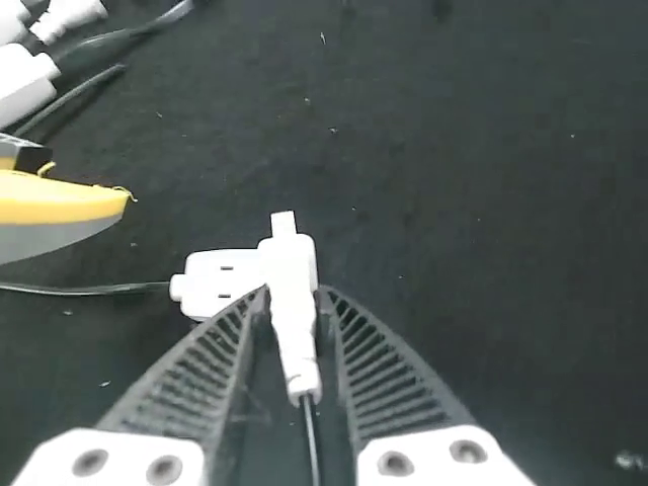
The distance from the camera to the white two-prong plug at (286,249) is 129 millimeters.
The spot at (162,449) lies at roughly 74 millimeters from the camera.
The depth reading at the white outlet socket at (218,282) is 188 millimeters.
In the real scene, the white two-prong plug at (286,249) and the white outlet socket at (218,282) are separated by 69 millimeters, point to point.
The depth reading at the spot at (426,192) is 222 millimeters.
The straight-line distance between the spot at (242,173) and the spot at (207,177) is 17 millimeters.
